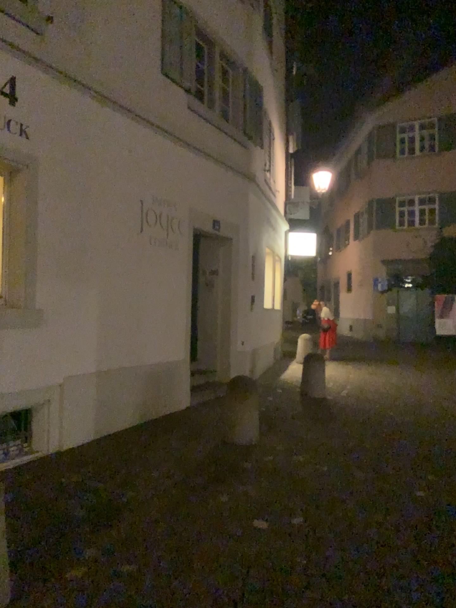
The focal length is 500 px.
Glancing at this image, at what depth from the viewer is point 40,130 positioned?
4.47 m

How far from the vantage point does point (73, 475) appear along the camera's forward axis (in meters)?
4.15

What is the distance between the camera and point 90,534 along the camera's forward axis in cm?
316

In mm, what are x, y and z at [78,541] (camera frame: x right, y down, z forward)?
(-904, 1484, 3059)

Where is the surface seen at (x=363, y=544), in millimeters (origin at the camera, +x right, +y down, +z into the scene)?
(868, 1570, 3205)

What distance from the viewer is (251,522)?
338cm

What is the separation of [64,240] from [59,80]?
1455 millimetres

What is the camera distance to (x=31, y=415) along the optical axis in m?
4.53

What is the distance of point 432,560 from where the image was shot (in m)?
3.04

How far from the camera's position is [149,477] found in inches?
163

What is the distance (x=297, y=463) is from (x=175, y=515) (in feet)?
5.03

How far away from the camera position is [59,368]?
471 centimetres

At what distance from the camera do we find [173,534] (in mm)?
3172

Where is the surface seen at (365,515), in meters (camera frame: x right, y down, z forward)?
(0.99, 1.56, 3.61)

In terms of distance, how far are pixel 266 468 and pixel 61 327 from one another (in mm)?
2270
